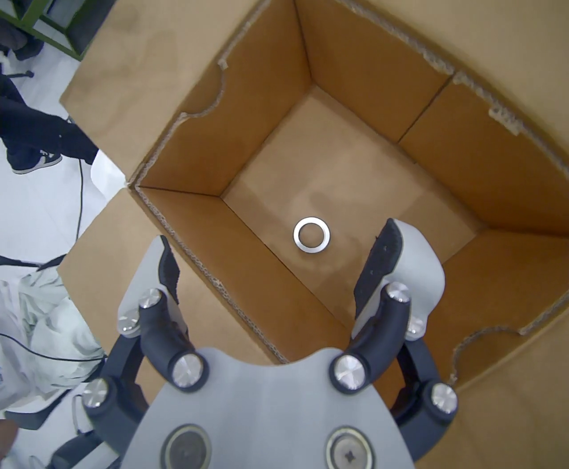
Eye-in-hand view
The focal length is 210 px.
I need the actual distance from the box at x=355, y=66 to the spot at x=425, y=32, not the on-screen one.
The estimated distance from the spot at x=425, y=32 to the box at x=355, y=66 is 79 mm.
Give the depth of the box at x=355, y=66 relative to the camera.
Relative to the camera, the box at x=355, y=66 sits at a depth of 189 mm.
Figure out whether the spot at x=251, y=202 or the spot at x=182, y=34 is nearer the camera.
Of the two, the spot at x=182, y=34 and the spot at x=251, y=202, the one nearest the camera is the spot at x=182, y=34.
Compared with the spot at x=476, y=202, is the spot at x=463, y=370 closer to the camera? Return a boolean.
true
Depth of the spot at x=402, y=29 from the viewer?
Relative to the camera, the spot at x=402, y=29 sits at a depth of 124 mm.
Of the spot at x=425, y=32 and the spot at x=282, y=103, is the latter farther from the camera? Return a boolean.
true
